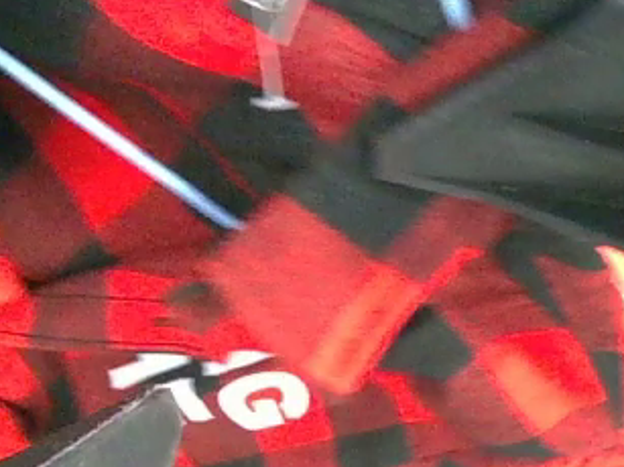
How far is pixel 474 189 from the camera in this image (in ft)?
0.628

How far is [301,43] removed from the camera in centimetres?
19.8

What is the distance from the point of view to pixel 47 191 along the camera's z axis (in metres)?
0.262

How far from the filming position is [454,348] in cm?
25.0

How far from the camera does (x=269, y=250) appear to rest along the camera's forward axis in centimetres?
21.9

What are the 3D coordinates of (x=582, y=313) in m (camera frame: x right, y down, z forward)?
(0.084, 0.025, 0.237)

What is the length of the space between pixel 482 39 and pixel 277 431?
7.19 inches

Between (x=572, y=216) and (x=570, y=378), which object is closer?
(x=572, y=216)

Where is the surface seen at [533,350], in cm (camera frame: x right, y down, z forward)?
(7.1, 3.7, 24.5)

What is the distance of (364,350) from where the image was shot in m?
0.220

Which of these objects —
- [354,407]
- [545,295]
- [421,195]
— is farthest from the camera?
[354,407]

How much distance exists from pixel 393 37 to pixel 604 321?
0.111 m

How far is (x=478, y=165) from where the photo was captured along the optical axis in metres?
0.189

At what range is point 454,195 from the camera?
0.195 m

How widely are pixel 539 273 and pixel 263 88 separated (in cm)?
9.7

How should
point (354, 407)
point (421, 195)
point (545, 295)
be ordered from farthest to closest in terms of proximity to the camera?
point (354, 407) > point (545, 295) > point (421, 195)

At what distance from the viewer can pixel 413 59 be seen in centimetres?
19.2

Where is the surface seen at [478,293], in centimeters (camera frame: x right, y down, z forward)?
(5.2, 1.9, 24.1)

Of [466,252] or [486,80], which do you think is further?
[466,252]

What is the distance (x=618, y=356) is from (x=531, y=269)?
43 mm

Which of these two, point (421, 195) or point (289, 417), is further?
point (289, 417)

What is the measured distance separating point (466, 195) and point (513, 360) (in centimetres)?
7.7

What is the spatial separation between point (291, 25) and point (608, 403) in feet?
0.496
